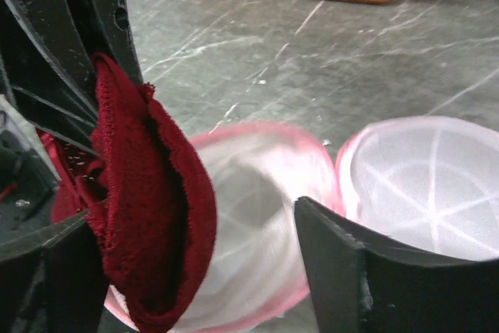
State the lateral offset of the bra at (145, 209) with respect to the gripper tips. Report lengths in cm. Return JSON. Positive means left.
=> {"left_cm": 2.2}
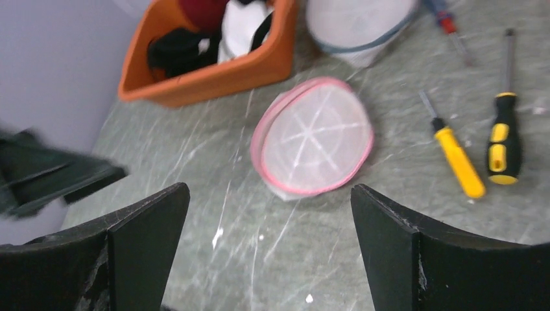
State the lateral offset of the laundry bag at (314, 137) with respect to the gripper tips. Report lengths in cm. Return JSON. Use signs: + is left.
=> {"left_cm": -5.0}
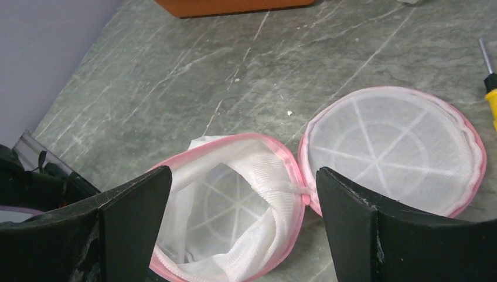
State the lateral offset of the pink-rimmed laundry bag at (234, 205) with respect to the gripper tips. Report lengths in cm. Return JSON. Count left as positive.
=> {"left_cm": 1.7}
